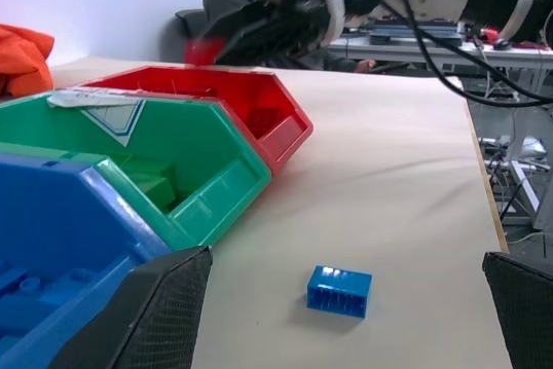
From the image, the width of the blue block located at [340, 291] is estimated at 3.2 centimetres.
